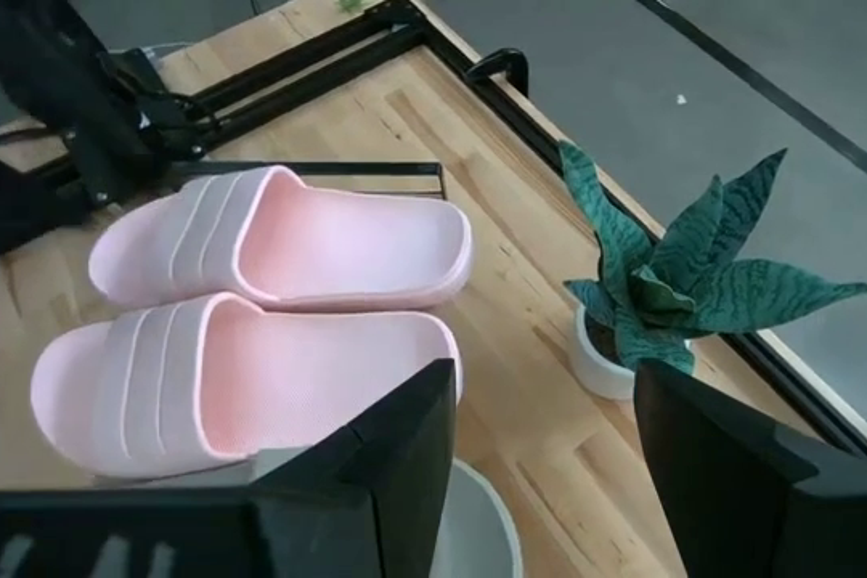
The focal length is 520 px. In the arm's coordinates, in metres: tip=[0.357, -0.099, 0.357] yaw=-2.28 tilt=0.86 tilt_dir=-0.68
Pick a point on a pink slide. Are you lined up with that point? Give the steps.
Pink slide: pixel (195, 384)
Going straight down, the gripper lands at: (530, 522)
Error right in the image: about -0.179 m
Error up in the image: about 0.051 m
Image right, in the arm's axes = (cos(yaw), sin(yaw)) = (cos(-2.28), sin(-2.28)) = (-0.651, -0.759)
Image up, in the arm's axes = (-sin(yaw), cos(yaw)) = (0.759, -0.651)
Move = error right * image right + error up * image up = -0.179 * (-0.651, -0.759) + 0.051 * (0.759, -0.651) = (0.155, 0.103) m
Target = tip + move = (0.357, -0.099) + (0.155, 0.103) = (0.512, 0.004) m
Length of the move = sqrt(0.155^2 + 0.103^2) = 0.186 m
Lined up (within 0.02 m)? 0.186 >= 0.02, so no
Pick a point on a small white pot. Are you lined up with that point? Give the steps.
Small white pot: pixel (606, 378)
Going straight down, the gripper lands at: (530, 522)
Error right in the image: about 0.066 m
Error up in the image: about 0.108 m
Image right, in the arm's axes = (cos(yaw), sin(yaw)) = (cos(-2.28), sin(-2.28)) = (-0.651, -0.759)
Image up, in the arm's axes = (-sin(yaw), cos(yaw)) = (0.759, -0.651)
Move = error right * image right + error up * image up = 0.066 * (-0.651, -0.759) + 0.108 * (0.759, -0.651) = (0.039, -0.120) m
Target = tip + move = (0.357, -0.099) + (0.039, -0.120) = (0.396, -0.219) m
Length of the move = sqrt(0.039^2 + (-0.120)^2) = 0.126 m
Lined up (within 0.02 m)? 0.126 >= 0.02, so no
